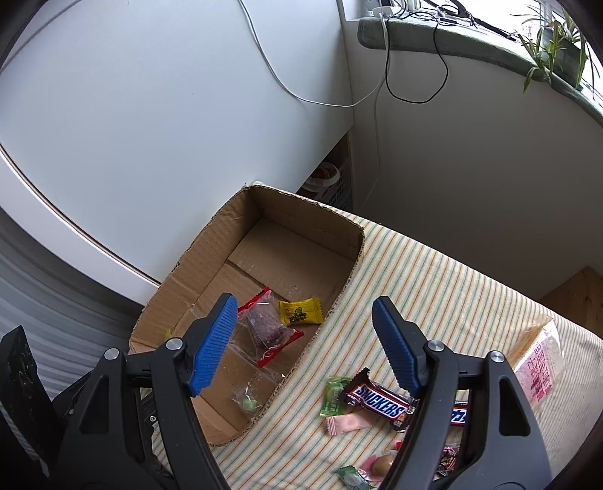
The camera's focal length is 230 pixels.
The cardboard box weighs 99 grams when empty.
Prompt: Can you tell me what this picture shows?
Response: A gripper with blue finger pads is held over a striped surface with wrapped sweets and an open cardboard box that has a few more sweets inside.

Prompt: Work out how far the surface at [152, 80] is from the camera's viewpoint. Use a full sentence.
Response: The surface at [152, 80] appears at a camera distance of 17.1cm.

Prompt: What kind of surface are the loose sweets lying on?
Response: They are on a surface covered with striped fabric.

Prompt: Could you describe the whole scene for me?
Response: An open cardboard box holding a few wrapped sweets sits on a striped cloth, with more sweets and chocolate bars lying beside it. Two black gripper fingers with blue pads reach in from the bottom of the view. Behind them are white walls, some hanging cables and a potted plant on a windowsill.

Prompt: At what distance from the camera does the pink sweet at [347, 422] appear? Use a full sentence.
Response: The distance from the camera to the pink sweet at [347, 422] is 16.8cm.

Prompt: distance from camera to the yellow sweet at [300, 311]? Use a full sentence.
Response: The distance from the camera to the yellow sweet at [300, 311] is 23.1cm.

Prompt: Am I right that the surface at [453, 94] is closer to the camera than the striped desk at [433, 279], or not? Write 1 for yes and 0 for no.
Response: 0

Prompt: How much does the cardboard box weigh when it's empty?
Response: 99 grams

